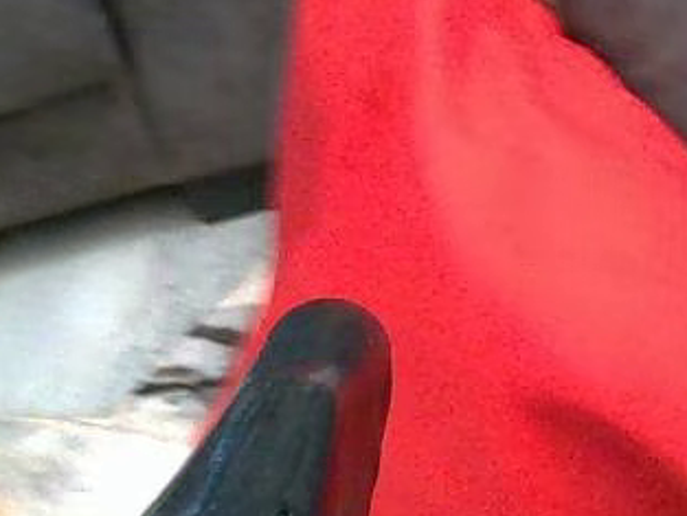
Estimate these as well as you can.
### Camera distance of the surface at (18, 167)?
33.9 inches.

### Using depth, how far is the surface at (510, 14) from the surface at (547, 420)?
5.1 inches.

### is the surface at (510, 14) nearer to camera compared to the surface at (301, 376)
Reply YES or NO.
NO.

